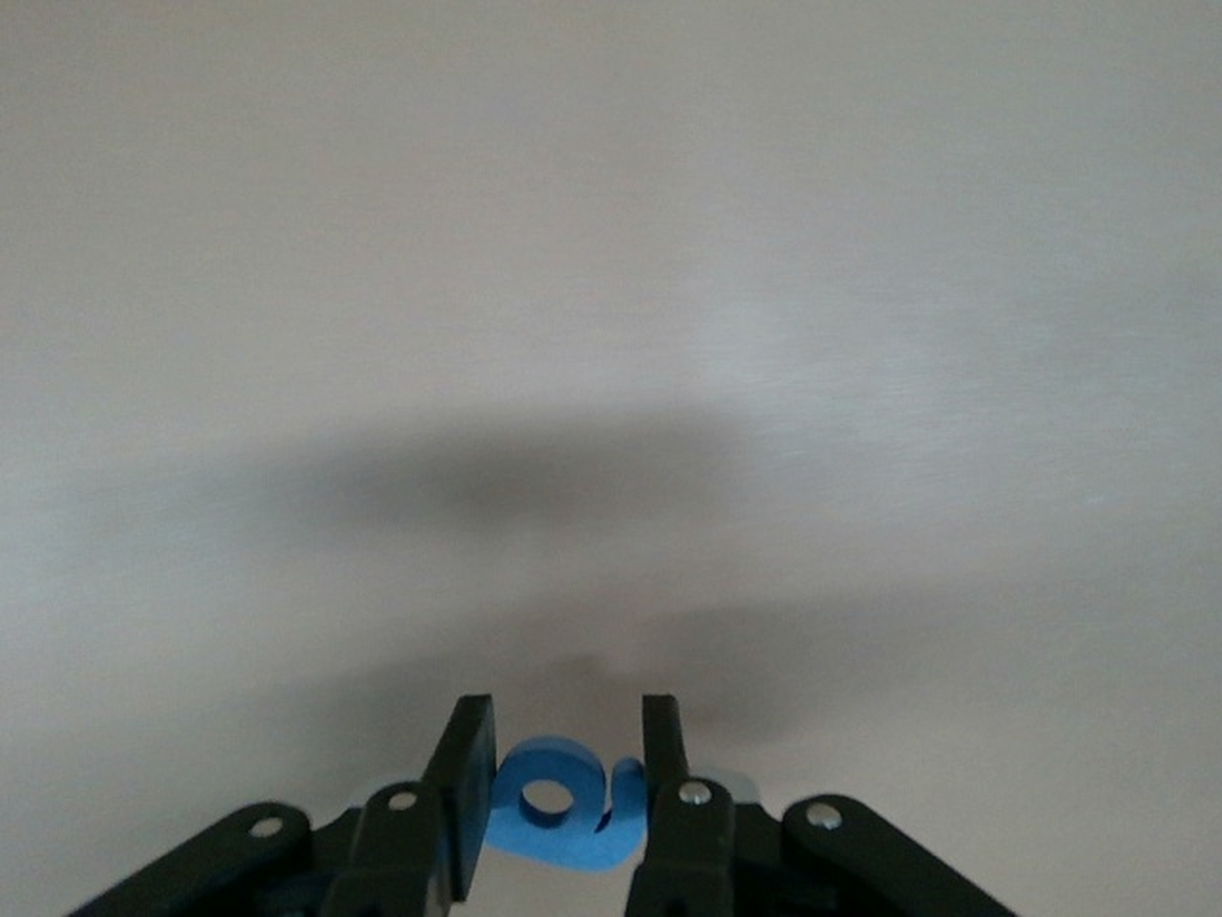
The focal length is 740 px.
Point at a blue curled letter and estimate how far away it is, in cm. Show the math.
Location: (587, 839)
Endpoints: (553, 862), (584, 748)
Apparent size = sqrt((584 - 553)^2 + (862 - 748)^2) = 118 px
Physical size: about 2.4 cm
Depth = focal length * physical size / apparent size = 740 * 2.4 / 118 = 15.1 cm
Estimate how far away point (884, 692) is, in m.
0.19
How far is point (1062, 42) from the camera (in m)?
0.19
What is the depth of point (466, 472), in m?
0.20
